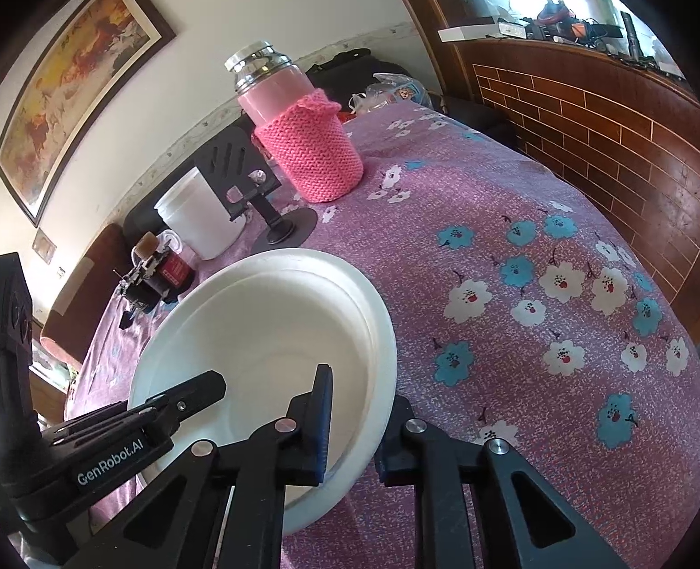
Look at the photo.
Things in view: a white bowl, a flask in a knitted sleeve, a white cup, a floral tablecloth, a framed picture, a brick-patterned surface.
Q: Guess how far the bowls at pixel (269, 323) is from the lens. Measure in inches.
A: 6.1
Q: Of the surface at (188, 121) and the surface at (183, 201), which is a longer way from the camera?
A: surface at (188, 121)
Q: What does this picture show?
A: A black robotic gripper is at a white bowl on a purple floral tablecloth, with a pink flask, a white cup and other items behind it.
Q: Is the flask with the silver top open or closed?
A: Closed
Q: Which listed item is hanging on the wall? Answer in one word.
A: Picture
